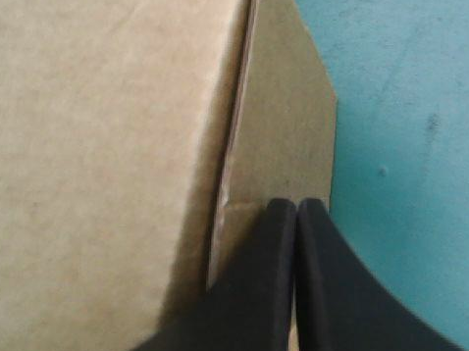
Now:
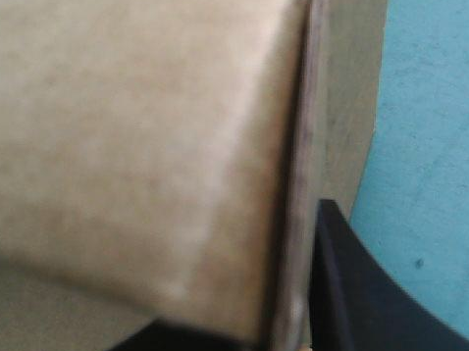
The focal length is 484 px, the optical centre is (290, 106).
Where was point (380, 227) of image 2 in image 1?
[347, 151]
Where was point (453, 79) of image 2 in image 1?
[390, 11]
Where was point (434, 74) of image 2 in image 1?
[372, 9]
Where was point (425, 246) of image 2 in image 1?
[385, 159]
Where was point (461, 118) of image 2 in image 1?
[401, 45]
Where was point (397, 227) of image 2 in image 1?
[361, 148]
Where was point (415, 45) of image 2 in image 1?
out of view
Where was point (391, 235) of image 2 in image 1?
[357, 155]
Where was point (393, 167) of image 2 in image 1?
[350, 99]
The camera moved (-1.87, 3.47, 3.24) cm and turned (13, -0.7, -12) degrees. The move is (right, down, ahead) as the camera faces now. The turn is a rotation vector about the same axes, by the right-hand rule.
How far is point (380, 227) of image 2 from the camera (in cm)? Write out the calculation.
In image 1: (347, 151)
Lens distortion: small
With the camera's turn undone = (347, 151) rotated by (-13, 0.7, 12) degrees = (333, 278)
Parallax in y = 278 - 227 = 51 px
Pixels from centre = 278 - 106 = 172 px
Depth = (focal length * move down - pixels from centre * move ahead) / parallax = (484 * 3.47 - 172 * 3.24) / 51 = (1679.48 - 557.28) / 51 = 1122.2 / 51 = 22.0 cm
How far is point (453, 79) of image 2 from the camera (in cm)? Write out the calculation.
In image 1: (390, 11)
Lens distortion: small
With the camera's turn undone = (390, 11) rotated by (-13, 0.7, 12) degrees = (401, 144)
Parallax in y = 144 - 79 = 65 px
Pixels from centre = 144 - 106 = 38 px
Depth = (focal length * move down - pixels from centre * move ahead) / parallax = (484 * 3.47 - 38 * 3.24) / 65 = (1679.48 - 123.12) / 65 = 1556.36 / 65 = 23.9 cm
